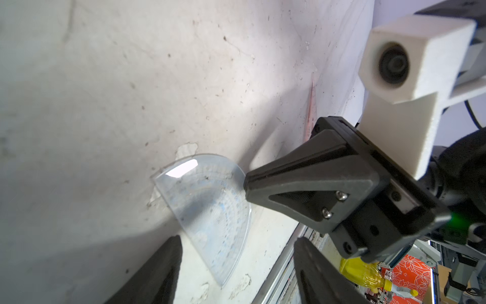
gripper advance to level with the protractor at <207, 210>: 1.9 centimetres
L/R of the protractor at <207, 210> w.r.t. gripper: left
